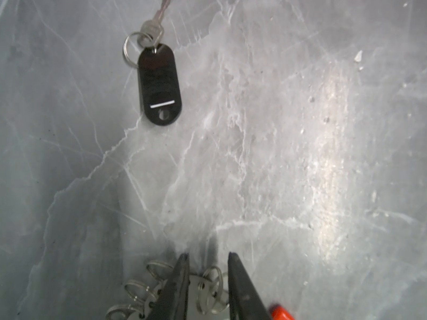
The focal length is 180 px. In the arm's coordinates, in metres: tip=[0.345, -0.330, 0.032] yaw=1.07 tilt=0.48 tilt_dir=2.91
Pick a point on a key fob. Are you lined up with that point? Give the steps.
Key fob: at (159, 86)
Going straight down, the gripper lands at: (211, 248)
Gap right in the image: about -0.029 m
Gap up in the image: about 0.092 m
Image right, in the arm's axes = (cos(yaw), sin(yaw)) = (cos(1.07), sin(1.07)) = (0.480, 0.877)
Image up, in the arm's axes = (-sin(yaw), cos(yaw)) = (-0.877, 0.480)
Move = gap right * image right + gap up * image up = -0.029 * (0.480, 0.877) + 0.092 * (-0.877, 0.480) = (-0.095, 0.019) m
Goal = tip + move = (0.345, -0.330) + (-0.095, 0.019) = (0.250, -0.311) m
Length of the move = sqrt((-0.095)^2 + 0.019^2) = 0.097 m
Lined up (within 0.02 m)? 0.097 >= 0.02, so no
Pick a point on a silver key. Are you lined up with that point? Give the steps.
Silver key: at (150, 28)
Going straight down, the gripper lands at: (211, 248)
Gap right in the image: about -0.036 m
Gap up in the image: about 0.126 m
Image right, in the arm's axes = (cos(yaw), sin(yaw)) = (cos(1.07), sin(1.07)) = (0.480, 0.877)
Image up, in the arm's axes = (-sin(yaw), cos(yaw)) = (-0.877, 0.480)
Move = gap right * image right + gap up * image up = -0.036 * (0.480, 0.877) + 0.126 * (-0.877, 0.480) = (-0.128, 0.029) m
Goal = tip + move = (0.345, -0.330) + (-0.128, 0.029) = (0.217, -0.301) m
Length of the move = sqrt((-0.128)^2 + 0.029^2) = 0.131 m
Lined up (within 0.02 m)? 0.131 >= 0.02, so no
